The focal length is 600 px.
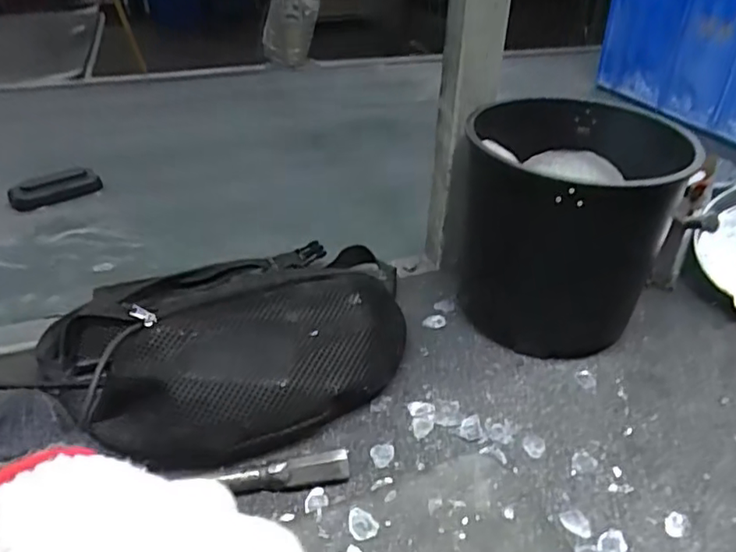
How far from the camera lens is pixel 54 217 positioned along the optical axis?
0.811 meters

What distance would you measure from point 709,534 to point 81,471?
385mm

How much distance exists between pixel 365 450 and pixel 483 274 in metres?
0.200

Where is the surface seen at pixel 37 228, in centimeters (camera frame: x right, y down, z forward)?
(-43.0, -6.3, 77.7)

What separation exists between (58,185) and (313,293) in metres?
0.532

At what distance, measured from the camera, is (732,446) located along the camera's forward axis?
1.485ft

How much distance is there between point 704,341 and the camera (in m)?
0.568

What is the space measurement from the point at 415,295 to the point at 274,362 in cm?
22.2

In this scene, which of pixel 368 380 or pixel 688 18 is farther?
pixel 688 18

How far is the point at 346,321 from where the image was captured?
1.574 feet

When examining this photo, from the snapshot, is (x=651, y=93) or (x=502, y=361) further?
(x=651, y=93)

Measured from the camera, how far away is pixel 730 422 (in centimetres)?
47.3

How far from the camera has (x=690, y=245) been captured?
2.036ft

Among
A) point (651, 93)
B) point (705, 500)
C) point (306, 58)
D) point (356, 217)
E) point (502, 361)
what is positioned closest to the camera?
point (705, 500)

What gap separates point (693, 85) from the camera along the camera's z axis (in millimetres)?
1068

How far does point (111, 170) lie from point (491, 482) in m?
0.946

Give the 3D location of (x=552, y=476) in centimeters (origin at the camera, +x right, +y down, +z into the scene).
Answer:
(13.2, 14.4, 42.8)

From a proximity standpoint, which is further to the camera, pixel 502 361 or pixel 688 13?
pixel 688 13

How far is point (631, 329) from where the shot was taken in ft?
1.864

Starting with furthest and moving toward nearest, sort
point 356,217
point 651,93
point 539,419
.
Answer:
point 651,93
point 356,217
point 539,419

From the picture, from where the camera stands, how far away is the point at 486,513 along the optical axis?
0.364 metres

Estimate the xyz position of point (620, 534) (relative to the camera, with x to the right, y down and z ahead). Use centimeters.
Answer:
(16.5, 16.9, 38.9)

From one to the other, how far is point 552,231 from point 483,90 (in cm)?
15.8
